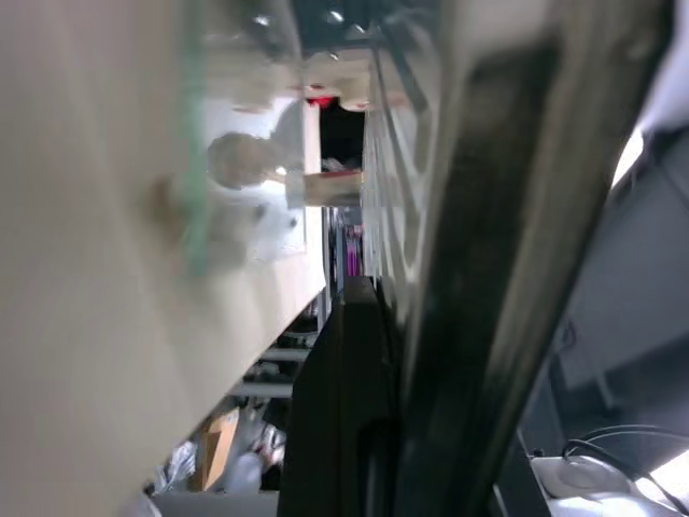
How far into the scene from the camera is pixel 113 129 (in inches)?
4.46

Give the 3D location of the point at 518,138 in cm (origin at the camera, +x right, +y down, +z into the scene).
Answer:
(1.7, -1.2, 4.1)

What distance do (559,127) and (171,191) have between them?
0.426ft

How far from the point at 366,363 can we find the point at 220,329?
14.0 centimetres

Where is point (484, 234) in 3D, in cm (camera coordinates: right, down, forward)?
(1.5, -0.3, 4.6)

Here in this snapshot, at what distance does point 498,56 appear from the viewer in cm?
4.0

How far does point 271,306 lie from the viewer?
270mm

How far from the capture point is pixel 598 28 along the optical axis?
0.037m

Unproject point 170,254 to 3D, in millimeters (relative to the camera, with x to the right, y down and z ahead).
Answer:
(-59, -2, 144)

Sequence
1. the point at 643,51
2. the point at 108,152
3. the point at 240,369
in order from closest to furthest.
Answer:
1. the point at 643,51
2. the point at 108,152
3. the point at 240,369

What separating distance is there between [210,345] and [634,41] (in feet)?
0.563

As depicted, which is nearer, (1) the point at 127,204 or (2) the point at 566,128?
(2) the point at 566,128

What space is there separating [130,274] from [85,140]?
3.9cm

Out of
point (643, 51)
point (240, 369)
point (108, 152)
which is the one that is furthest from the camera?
point (240, 369)

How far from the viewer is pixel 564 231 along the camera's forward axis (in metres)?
0.044

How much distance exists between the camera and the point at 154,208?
13.4 cm

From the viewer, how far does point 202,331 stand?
0.170 meters

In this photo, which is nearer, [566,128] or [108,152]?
[566,128]

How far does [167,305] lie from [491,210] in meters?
0.125

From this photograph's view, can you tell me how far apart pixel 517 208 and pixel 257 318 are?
0.214m

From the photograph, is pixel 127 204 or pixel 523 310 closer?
pixel 523 310

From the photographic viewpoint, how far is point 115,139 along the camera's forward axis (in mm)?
115

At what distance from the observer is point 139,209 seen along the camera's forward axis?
12.7cm
